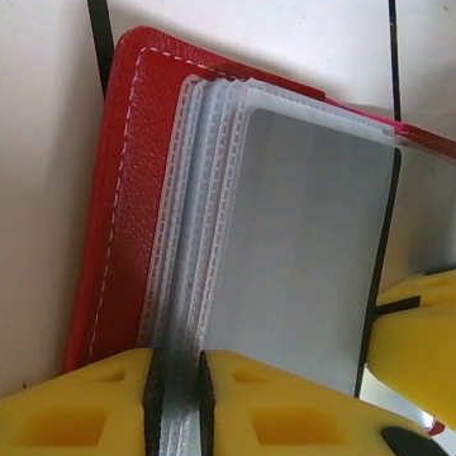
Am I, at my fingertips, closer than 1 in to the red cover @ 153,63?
No.

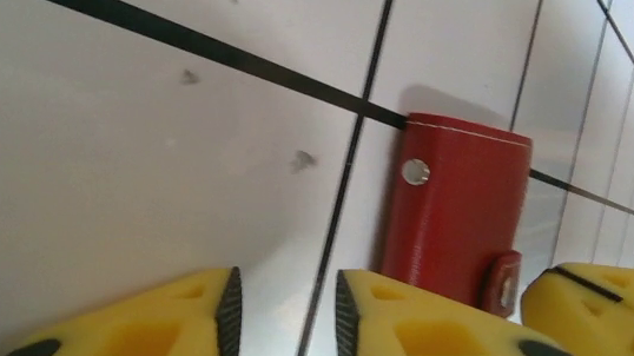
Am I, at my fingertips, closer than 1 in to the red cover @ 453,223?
No.

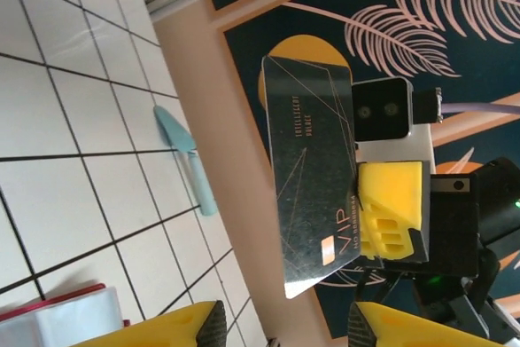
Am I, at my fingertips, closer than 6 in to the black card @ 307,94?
Yes.

